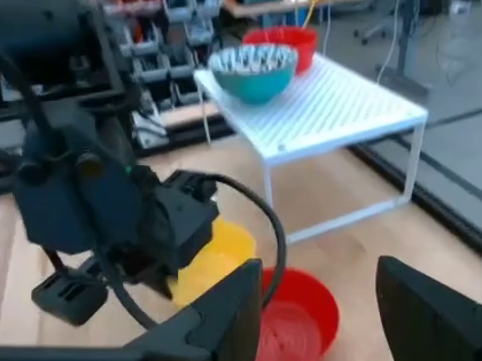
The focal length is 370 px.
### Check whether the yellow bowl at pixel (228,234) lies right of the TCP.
nope

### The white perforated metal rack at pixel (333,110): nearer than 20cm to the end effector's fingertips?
nope

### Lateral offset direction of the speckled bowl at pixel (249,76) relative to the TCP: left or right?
left

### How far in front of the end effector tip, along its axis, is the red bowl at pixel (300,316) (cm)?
22.9cm

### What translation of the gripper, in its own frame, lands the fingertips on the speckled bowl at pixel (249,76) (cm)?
4.9cm to the left, then 4.8cm up, then 38.1cm forward

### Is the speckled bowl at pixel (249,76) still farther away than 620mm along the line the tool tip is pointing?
nope

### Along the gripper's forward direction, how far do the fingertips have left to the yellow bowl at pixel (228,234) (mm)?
282mm

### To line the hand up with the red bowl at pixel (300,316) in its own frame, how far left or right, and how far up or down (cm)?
0.9cm to the right, then 18.8cm down

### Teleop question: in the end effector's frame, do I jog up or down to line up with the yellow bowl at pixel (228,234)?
down

